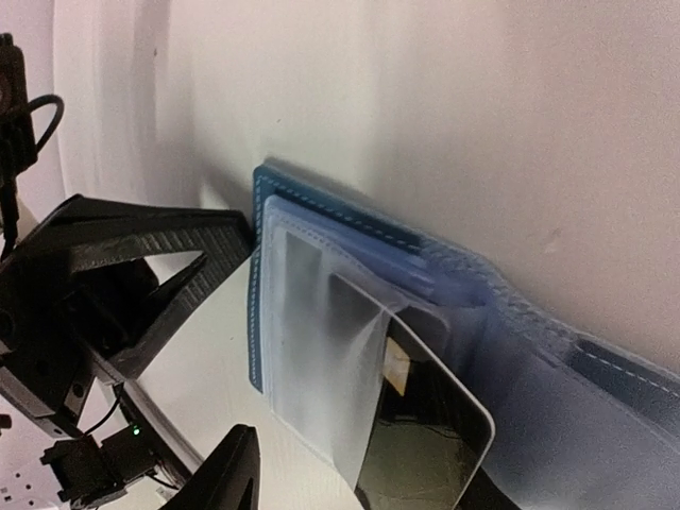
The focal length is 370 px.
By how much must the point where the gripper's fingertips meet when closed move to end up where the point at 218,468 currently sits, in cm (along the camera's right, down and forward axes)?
(-2.5, -0.5, -2.4)

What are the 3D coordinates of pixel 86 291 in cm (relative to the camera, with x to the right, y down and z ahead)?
(-8.8, 1.3, 11.0)

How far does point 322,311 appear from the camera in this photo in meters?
0.11

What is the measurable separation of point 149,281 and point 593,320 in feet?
0.50

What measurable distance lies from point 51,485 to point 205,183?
15.63 inches

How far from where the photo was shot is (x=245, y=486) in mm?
81

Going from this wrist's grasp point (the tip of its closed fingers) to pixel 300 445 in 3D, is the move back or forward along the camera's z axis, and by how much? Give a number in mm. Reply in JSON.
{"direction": "forward", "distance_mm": 63}

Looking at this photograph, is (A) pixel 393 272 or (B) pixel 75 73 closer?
(A) pixel 393 272

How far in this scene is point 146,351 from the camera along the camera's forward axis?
12.5cm

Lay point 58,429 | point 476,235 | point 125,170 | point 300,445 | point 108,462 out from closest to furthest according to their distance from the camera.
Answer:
point 476,235 < point 58,429 < point 300,445 < point 125,170 < point 108,462

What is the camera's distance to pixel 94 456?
1.055ft

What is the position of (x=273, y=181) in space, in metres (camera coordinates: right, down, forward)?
(-0.018, -0.023, 0.108)

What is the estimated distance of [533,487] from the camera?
0.262ft

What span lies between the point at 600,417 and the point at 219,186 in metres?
0.14

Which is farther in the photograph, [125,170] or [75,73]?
[75,73]

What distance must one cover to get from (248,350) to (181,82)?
0.387ft

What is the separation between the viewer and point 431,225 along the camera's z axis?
80 millimetres

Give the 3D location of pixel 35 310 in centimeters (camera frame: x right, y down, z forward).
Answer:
(-10.4, 1.9, 9.8)

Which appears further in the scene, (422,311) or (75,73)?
(75,73)

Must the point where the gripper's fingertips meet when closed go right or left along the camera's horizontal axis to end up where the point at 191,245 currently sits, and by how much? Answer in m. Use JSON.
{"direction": "left", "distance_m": 0.045}

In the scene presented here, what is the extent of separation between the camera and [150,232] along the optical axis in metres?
0.11

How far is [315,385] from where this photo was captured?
12.3cm

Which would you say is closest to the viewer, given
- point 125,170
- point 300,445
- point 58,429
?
point 58,429

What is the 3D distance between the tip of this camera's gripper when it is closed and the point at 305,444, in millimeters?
68

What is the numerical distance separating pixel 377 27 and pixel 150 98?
131 mm

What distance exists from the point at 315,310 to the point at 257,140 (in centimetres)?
5.6

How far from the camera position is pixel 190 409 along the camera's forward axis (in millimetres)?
269
